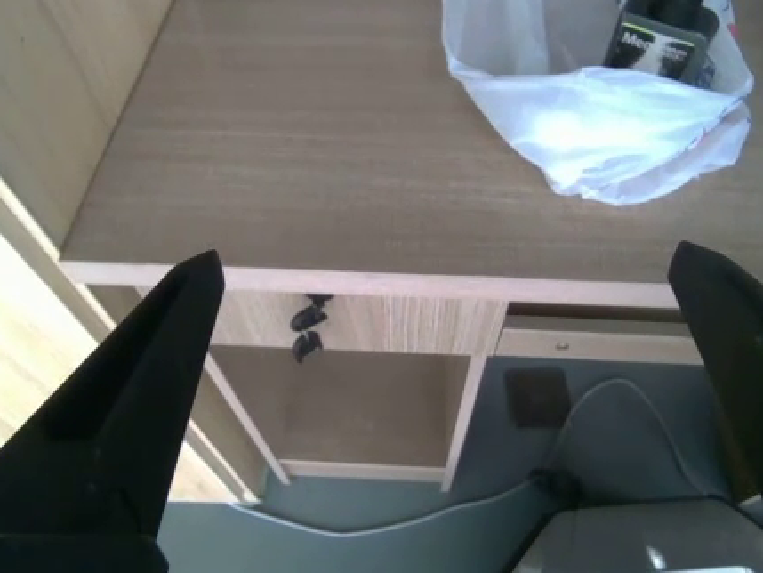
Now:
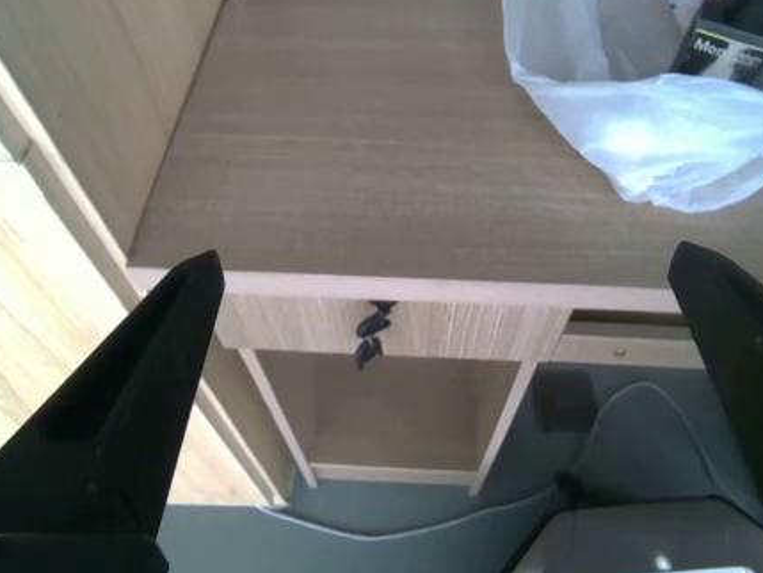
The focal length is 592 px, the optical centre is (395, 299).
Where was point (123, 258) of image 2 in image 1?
[56, 252]
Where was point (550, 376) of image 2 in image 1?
[524, 372]
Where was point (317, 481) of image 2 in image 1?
[289, 477]
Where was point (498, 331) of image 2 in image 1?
[439, 325]
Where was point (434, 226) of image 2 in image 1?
[367, 220]
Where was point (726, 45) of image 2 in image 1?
[652, 38]
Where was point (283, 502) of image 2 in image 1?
[255, 499]
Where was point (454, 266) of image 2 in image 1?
[383, 258]
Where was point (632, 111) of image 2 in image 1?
[558, 104]
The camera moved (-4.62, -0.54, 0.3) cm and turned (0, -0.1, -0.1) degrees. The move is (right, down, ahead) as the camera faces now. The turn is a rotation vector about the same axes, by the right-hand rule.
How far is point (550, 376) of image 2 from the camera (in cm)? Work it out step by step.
Same point in image 1: (524, 372)
Lens distortion: small
Without the rotation = (524, 372) rotated by (0, 0.1, 0.1) degrees = (525, 372)
Shift in x = 525 - 550 = -25 px
Pixels from centre = 525 - 395 = 130 px
Depth = (focal length * move right - pixels from centre * move ahead) / shift = (592 * (-4.62) - 130 * 0.3) / (-25) = (-2735.04 - 39) / (-25) = -2774.04 / (-25) = 111.0 cm
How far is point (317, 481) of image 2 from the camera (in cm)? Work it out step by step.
Same point in image 1: (289, 477)
Lens distortion: small
Without the rotation = (289, 477) rotated by (0, 0.1, 0.1) degrees = (290, 477)
Shift in x = 290 - 317 = -27 px
Pixels from centre = 290 - 395 = -105 px
Depth = (focal length * move right - pixels from centre * move ahead) / shift = (592 * (-4.62) - (-105) * 0.3) / (-27) = (-2735.04 - (-31.5)) / (-27) = -2703.54 / (-27) = 100.1 cm
